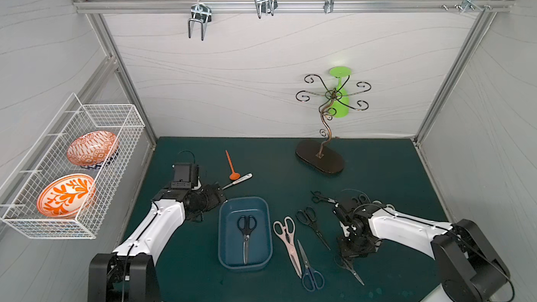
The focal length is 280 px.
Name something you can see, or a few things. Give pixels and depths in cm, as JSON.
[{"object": "black scissors", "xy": [307, 217], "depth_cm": 98.6}, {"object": "black scissors", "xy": [246, 225], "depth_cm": 95.9}, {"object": "pink handled scissors", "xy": [285, 229], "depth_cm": 95.7}, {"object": "blue plastic storage box", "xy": [244, 234], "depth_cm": 94.3}, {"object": "black scissors top thin", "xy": [318, 196], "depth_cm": 104.4}, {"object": "metal spoon white handle", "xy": [246, 177], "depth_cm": 109.6}]
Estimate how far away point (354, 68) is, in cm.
101.4
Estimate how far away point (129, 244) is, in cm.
47.8
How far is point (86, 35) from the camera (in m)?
0.84
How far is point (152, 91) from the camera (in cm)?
107.7
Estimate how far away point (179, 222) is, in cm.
61.1
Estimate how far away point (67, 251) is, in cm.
74.4
